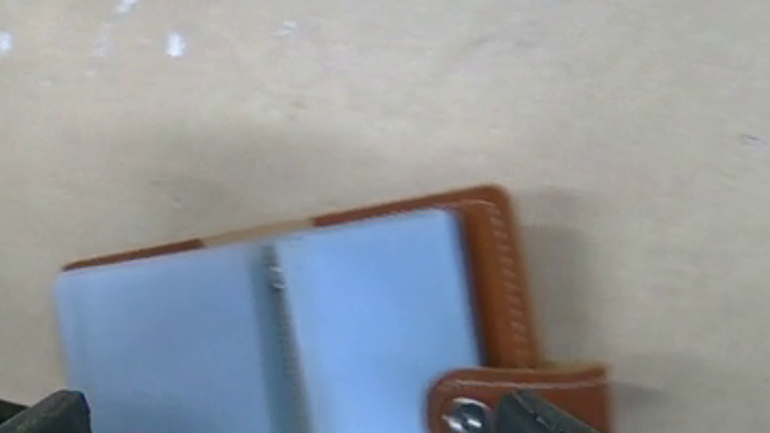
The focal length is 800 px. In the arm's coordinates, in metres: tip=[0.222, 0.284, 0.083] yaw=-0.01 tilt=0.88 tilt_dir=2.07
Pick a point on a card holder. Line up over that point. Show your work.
Card holder: at (339, 353)
Going straight down, the gripper lands at: (396, 362)
Error right in the image: about -0.016 m
Error up in the image: about 0.000 m
Image right, in the arm's axes = (cos(yaw), sin(yaw)) = (cos(-0.01), sin(-0.01)) = (1.000, -0.010)
Image up, in the arm's axes = (-sin(yaw), cos(yaw)) = (0.010, 1.000)
Move = error right * image right + error up * image up = -0.016 * (1.000, -0.010) + 0.000 * (0.010, 1.000) = (-0.016, 0.000) m
New position = tip + move = (0.222, 0.284) + (-0.016, 0.000) = (0.206, 0.284) m
Distance to move = sqrt((-0.016)^2 + 0.000^2) = 0.016 m
Lined up already (within 0.02 m)? 0.016 < 0.02, so yes
